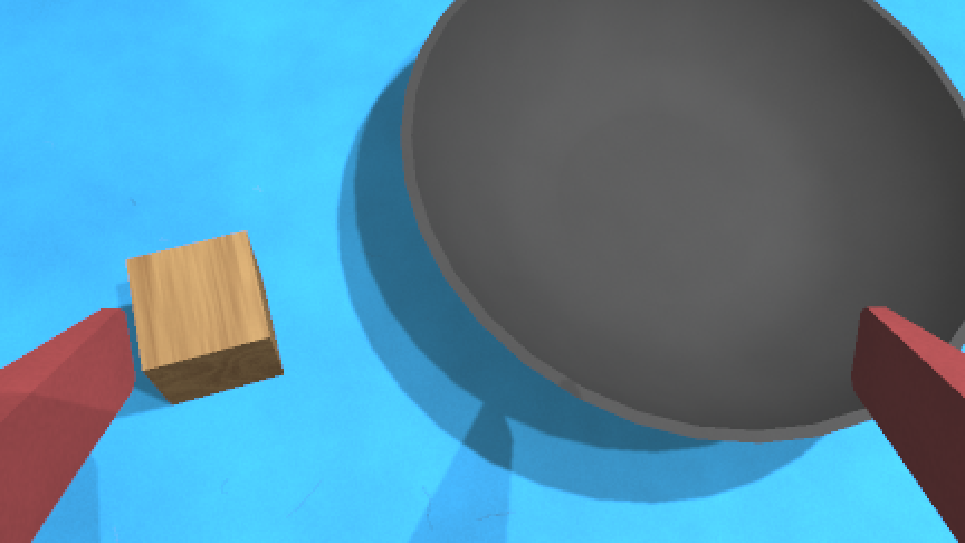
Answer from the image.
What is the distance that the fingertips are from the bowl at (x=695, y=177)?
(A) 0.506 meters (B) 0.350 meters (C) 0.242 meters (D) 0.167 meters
(D)
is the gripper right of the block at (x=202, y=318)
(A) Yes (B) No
(A)
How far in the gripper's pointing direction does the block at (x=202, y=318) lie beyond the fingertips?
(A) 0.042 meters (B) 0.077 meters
(B)
